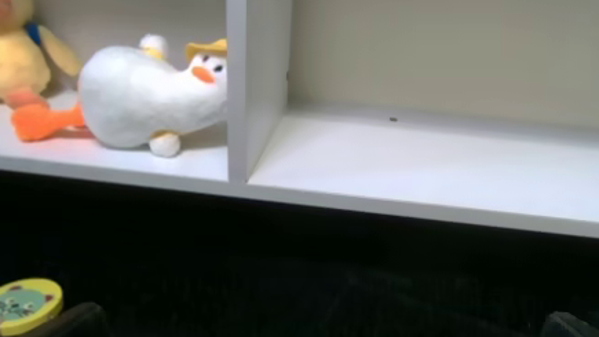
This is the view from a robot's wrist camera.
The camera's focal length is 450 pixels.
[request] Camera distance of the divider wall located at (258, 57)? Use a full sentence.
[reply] The divider wall located at (258, 57) appears at a camera distance of 0.314 meters.
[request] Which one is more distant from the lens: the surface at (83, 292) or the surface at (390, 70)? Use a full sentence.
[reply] Comparing how far the surface at (83, 292) and the surface at (390, 70) are from the camera, the farther is the surface at (390, 70).
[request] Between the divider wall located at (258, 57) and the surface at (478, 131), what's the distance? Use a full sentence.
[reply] Measured in 3D, the distance from the divider wall located at (258, 57) to the surface at (478, 131) is 0.232 meters.
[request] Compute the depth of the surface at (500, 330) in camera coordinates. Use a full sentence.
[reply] Measured from the camera, the surface at (500, 330) is 0.322 meters away.
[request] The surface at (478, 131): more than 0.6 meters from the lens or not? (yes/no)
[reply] no
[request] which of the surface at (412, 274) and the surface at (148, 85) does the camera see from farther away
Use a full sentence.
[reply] In this photo, of the surface at (412, 274) and the surface at (148, 85), the more distant one is the surface at (412, 274).
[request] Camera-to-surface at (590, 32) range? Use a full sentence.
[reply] The surface at (590, 32) lies at roughly 0.400 meters from the camera.
